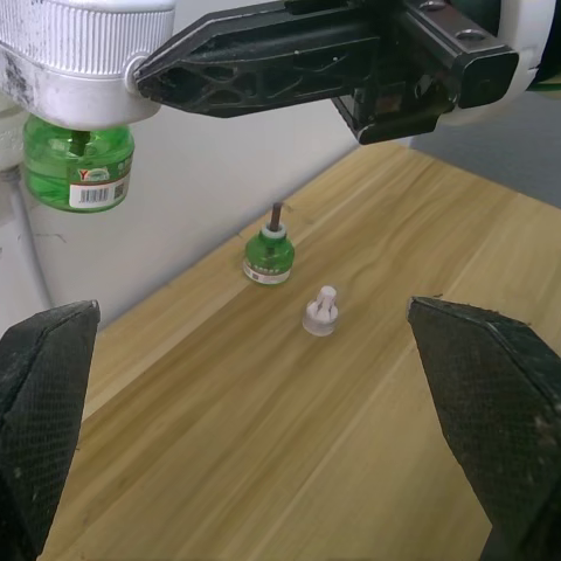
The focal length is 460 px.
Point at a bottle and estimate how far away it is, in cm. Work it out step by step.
Position in the image: (76, 168)
Edge pixels: (24, 160), (129, 172)
Span in pixels = sqrt((129 - 24)**2 + (172 - 160)**2) = 106 px
True span ~ 4.0 cm
Distance from the camera = focal length * true span / span in pixels = 460 * 4.0 / 106 = 17.4 cm
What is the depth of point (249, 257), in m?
0.406
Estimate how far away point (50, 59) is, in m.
0.137
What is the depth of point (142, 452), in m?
0.293
